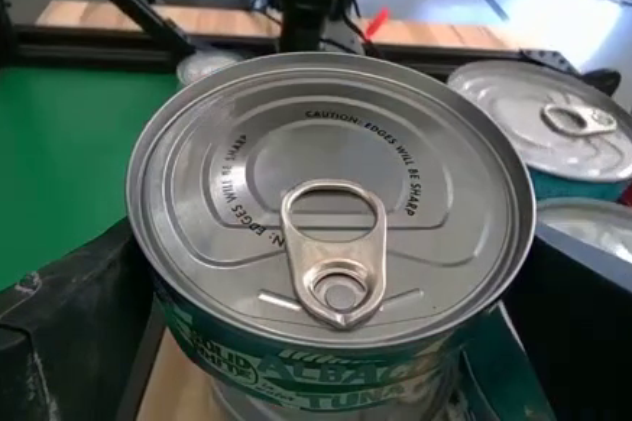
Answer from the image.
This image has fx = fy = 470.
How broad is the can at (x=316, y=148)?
74 mm
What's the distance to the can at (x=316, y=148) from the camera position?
105 mm
